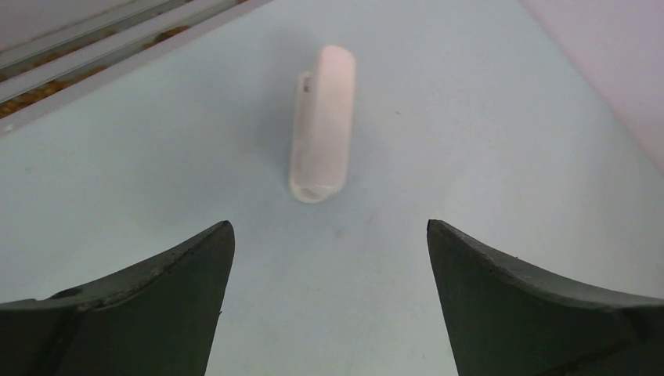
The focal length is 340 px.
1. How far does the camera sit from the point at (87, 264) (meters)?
About 0.176 meters.
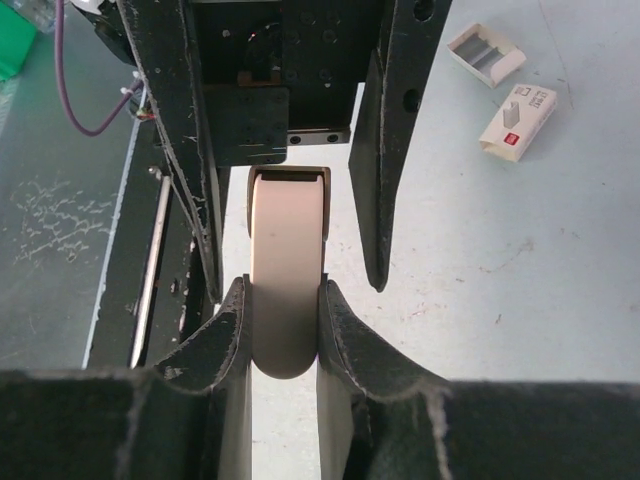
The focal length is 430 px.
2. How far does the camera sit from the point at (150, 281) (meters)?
About 0.442 meters.
